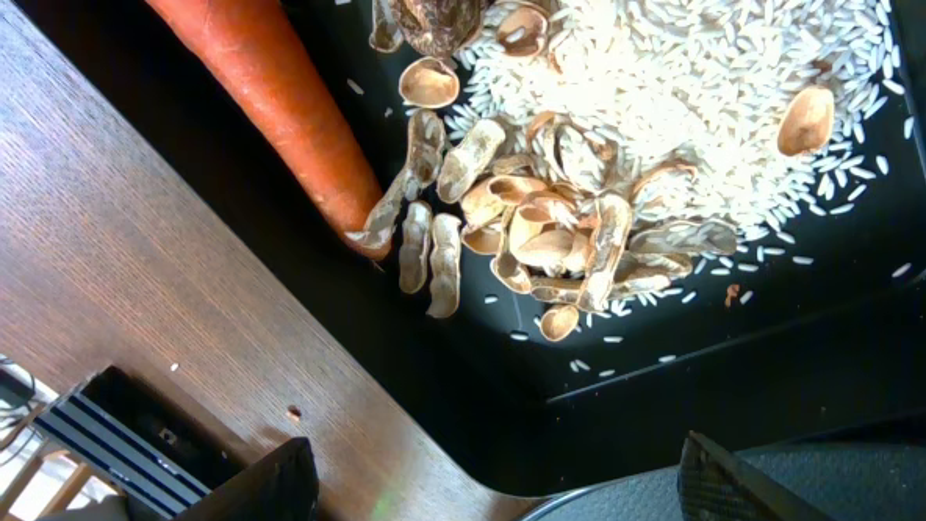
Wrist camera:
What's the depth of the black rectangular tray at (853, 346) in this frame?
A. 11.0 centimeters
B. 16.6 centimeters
B
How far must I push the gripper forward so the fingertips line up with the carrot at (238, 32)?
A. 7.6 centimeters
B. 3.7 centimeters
A
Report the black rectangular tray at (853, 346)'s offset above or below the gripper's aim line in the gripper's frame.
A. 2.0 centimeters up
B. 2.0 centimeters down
B
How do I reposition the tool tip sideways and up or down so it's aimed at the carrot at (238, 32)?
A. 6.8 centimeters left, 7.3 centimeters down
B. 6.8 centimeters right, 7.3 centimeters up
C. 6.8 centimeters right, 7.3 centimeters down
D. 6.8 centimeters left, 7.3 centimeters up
D
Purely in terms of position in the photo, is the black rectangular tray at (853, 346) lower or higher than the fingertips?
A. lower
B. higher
B
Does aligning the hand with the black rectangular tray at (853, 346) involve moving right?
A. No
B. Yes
B
